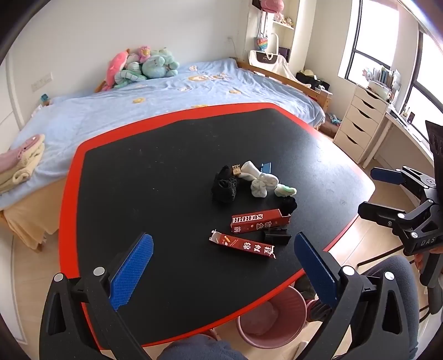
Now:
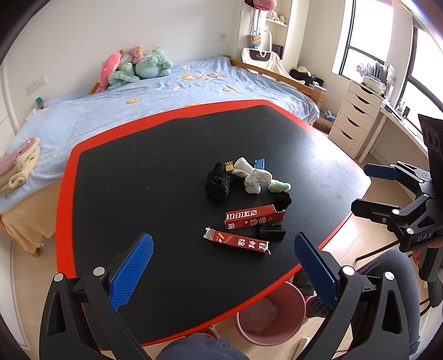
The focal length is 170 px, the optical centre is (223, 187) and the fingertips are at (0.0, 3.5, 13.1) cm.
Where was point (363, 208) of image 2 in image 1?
[369, 211]
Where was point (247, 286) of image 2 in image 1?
[251, 290]
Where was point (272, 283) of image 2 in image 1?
[275, 287]
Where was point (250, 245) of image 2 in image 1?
[255, 249]
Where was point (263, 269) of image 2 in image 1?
[267, 273]
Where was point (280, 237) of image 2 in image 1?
[285, 241]
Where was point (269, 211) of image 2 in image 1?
[275, 215]
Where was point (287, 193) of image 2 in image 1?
[292, 198]
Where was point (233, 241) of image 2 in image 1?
[239, 245]
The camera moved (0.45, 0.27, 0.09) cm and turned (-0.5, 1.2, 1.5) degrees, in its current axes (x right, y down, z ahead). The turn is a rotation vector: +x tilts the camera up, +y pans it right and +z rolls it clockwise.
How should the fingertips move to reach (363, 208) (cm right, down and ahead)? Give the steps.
Same point in image 1: (369, 211)
Lens distortion: too large to triangulate
Depth by eye ≈ 11.9 cm
Right of the camera ≈ 13.2 cm
Down from the camera ≈ 2.0 cm
From the fingertips = (right, down, depth) - fingertips = (13.2, 2.0, 11.9) - (0.0, 3.5, 13.1) = (13.2, -1.5, -1.2) cm
Between the fingers? no
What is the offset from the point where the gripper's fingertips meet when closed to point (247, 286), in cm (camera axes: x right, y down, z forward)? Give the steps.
Same point in image 1: (251, 290)
Lens distortion: too large to triangulate
Depth by eye ≈ 18.7 cm
Right of the camera ≈ 3.0 cm
Down from the camera ≈ 12.5 cm
From the fingertips = (right, down, depth) - fingertips = (3.0, 12.5, 18.7) - (0.0, 3.5, 13.1) = (3.0, 9.0, 5.6) cm
Between the fingers? no
